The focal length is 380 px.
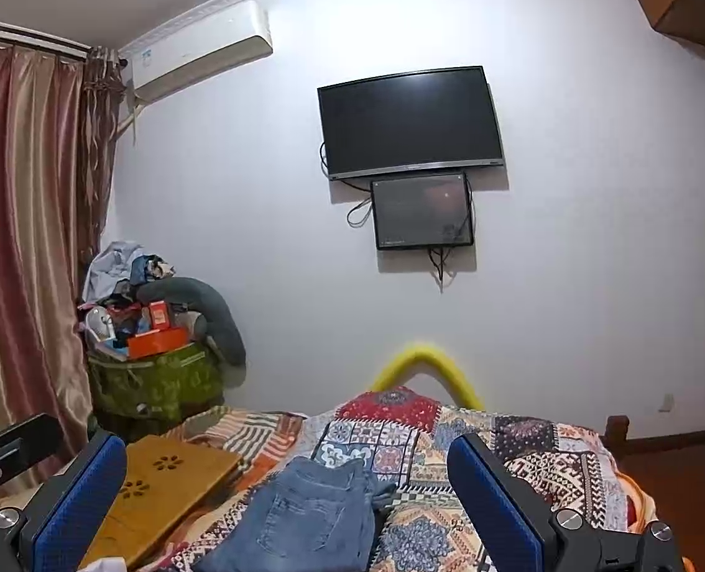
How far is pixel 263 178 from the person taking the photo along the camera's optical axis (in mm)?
1704

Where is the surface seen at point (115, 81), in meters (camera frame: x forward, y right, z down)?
(1.727, -1.317, -1.281)

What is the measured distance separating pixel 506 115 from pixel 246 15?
4.139 ft

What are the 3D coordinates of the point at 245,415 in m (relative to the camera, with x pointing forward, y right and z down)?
(1.141, -0.336, 0.412)

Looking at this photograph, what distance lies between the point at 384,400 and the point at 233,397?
47.56 inches

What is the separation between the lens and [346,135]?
1.525 metres

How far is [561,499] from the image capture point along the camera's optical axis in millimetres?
493

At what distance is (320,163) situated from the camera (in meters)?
1.633

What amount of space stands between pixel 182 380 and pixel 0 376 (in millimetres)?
832

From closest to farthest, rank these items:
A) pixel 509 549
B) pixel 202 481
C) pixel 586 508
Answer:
pixel 509 549 → pixel 586 508 → pixel 202 481

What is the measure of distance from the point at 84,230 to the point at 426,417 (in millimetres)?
1917

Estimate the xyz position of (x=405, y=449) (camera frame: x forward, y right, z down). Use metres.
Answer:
(0.743, 0.120, 0.333)

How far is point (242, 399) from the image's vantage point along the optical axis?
6.060ft

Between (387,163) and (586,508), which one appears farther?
(387,163)

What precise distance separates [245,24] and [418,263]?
1377mm

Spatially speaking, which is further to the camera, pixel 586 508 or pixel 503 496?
pixel 586 508

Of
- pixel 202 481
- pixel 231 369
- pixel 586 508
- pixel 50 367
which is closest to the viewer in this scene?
pixel 586 508

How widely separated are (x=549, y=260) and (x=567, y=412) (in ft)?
2.174

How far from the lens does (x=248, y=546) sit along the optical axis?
424 millimetres

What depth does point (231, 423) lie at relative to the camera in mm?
1087

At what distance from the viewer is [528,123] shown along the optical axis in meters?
1.389

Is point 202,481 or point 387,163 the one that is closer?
point 202,481

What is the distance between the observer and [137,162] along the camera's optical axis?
1882 mm
